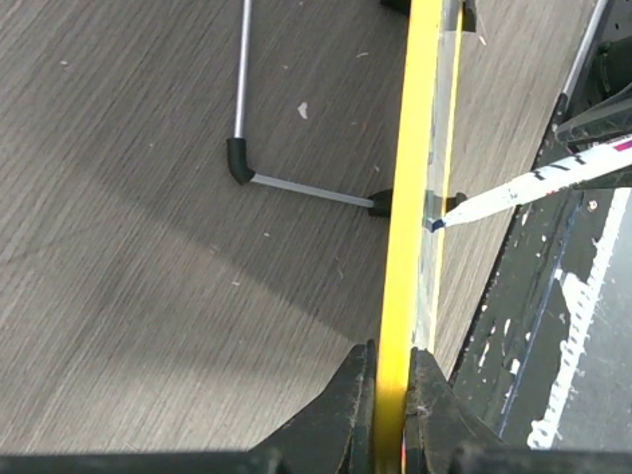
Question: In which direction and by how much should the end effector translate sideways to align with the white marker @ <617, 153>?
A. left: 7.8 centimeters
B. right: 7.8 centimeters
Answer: B

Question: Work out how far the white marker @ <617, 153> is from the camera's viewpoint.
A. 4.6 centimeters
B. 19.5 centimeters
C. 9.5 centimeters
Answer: B

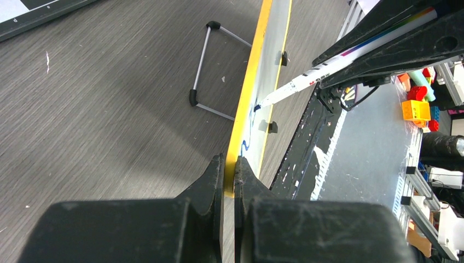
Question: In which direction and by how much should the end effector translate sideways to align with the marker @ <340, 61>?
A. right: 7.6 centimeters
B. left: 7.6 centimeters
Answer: A

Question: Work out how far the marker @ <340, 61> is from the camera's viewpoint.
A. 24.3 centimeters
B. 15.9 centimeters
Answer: B

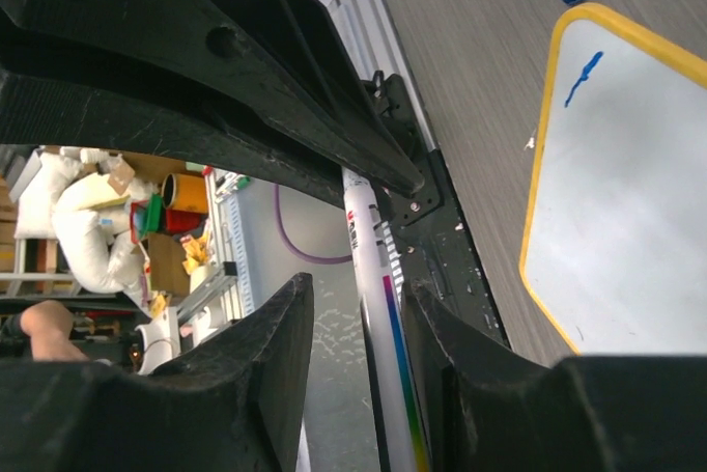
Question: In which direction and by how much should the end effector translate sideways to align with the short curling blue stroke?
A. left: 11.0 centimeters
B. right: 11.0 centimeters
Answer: B

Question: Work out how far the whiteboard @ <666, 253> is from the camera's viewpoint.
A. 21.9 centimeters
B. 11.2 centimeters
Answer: A

